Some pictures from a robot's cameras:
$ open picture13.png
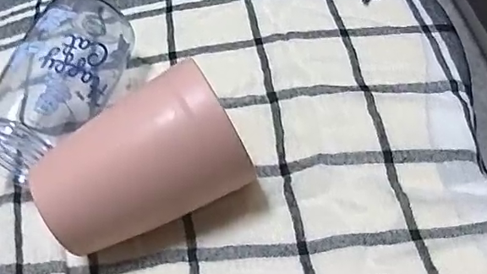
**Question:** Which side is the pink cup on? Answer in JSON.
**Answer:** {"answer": "left"}

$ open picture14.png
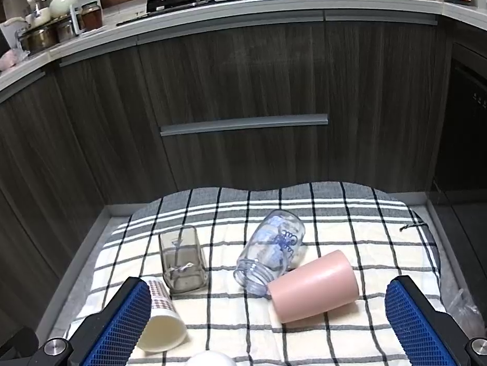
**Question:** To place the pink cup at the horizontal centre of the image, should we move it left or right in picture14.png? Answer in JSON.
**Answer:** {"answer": "left"}

